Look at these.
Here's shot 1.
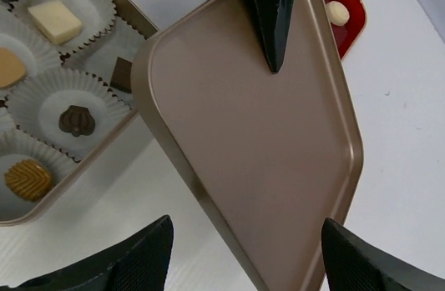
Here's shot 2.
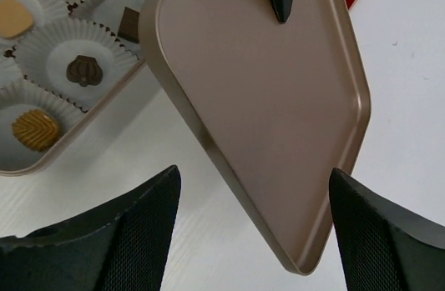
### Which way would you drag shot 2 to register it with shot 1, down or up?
Down

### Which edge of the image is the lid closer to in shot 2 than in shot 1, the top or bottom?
Top

